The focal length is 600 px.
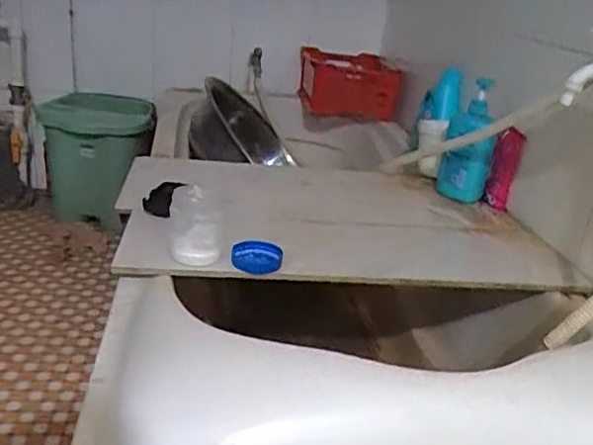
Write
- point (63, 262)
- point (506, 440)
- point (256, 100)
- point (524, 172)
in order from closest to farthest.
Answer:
point (506, 440)
point (524, 172)
point (63, 262)
point (256, 100)

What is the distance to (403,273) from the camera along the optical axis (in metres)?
0.82

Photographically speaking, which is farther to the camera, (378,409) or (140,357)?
(140,357)

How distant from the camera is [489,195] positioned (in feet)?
3.64

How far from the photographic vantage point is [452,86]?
4.222 feet

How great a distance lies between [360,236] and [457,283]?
0.640 ft

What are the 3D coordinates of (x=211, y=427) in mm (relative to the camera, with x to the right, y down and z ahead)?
(-78, 188, 551)

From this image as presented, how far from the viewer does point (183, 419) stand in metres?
0.56

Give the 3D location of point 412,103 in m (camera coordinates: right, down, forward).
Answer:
(0.363, -0.372, 1.883)

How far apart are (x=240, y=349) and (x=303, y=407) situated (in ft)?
0.31

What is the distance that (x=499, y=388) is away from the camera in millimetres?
562

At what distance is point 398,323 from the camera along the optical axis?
1178 millimetres

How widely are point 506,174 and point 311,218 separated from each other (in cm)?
35.9

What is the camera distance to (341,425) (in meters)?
0.54

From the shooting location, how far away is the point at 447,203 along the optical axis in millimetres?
1113

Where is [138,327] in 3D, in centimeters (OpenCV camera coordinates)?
(-18.6, 12.4, 71.0)

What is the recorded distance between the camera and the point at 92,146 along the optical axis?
1809mm

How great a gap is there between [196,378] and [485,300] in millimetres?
666

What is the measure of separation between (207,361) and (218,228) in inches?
10.28

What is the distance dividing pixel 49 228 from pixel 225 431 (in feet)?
4.99

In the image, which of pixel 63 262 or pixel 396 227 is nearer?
pixel 396 227

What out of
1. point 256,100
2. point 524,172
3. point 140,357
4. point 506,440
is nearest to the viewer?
point 506,440
